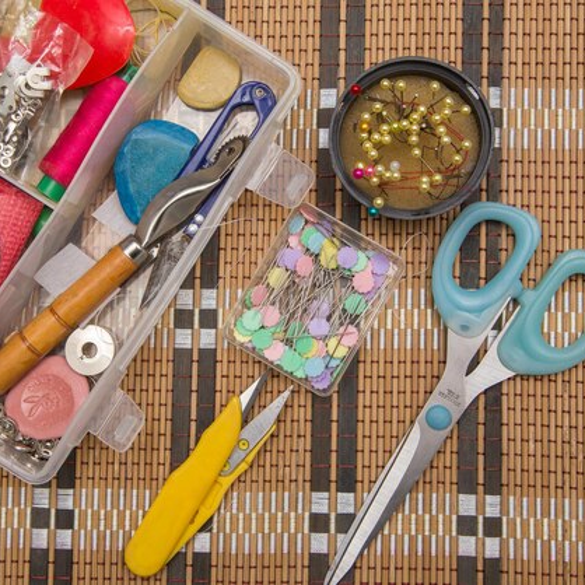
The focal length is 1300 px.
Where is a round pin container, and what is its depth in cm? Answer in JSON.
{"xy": [412, 139], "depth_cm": 55.4}
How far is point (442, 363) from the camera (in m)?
0.581
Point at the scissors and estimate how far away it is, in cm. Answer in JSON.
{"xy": [202, 480], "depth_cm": 57.0}
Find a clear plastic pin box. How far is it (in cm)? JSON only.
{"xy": [314, 298], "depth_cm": 58.2}
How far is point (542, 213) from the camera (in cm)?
58.0
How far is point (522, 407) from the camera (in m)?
0.580
